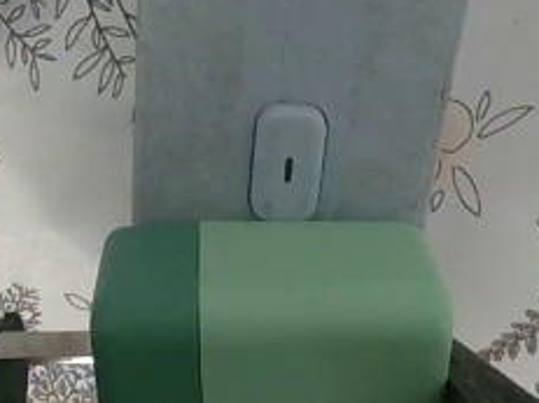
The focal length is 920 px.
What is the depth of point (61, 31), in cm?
14.9
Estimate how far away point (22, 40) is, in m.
0.149
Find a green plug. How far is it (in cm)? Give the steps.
Pixel: (271, 357)
Edges: (98, 385), (445, 372)
Size in pixels = √((445 − 98)² + (385 − 372)²) = 347 px
Physical size ≈ 4.6 cm
Distance from the camera = focal length × physical size / size in pixels = 920 × 4.6 / 347 = 12.2 cm
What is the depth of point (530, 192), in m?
0.166
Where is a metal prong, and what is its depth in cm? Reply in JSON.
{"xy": [12, 345], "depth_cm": 13.3}
